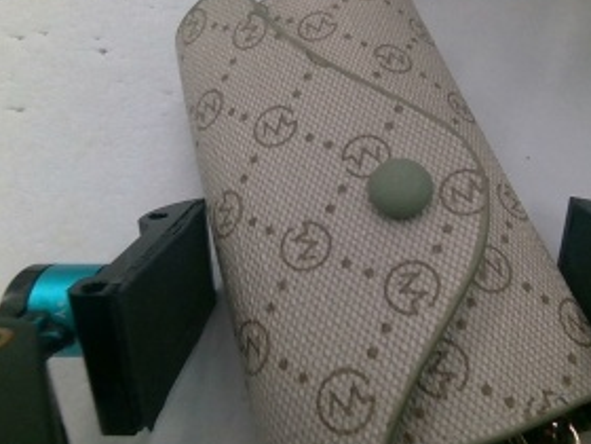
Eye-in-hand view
Query: For this image, determine the depth of the point at 26,163.
Result: approximately 123mm
Query: Depth of the patterned key pouch at 372,244 from the viewer?
Result: approximately 72mm
Query: Does the point at 161,185 appear closer to the camera than the point at 509,237 in this picture? Reply YES or NO.
Result: NO
Query: Tell me the distance between the camera and the point at 129,362.
Result: approximately 67mm
Query: Would you say the point at 433,102 sits under 140mm away from the camera? Reply YES or NO.
Result: YES
Query: How far is the point at 235,91 from where the picture was taken?
Result: approximately 92mm
Query: Tell me how far into the scene the point at 573,165 sits, measured from the camera.
Result: approximately 109mm
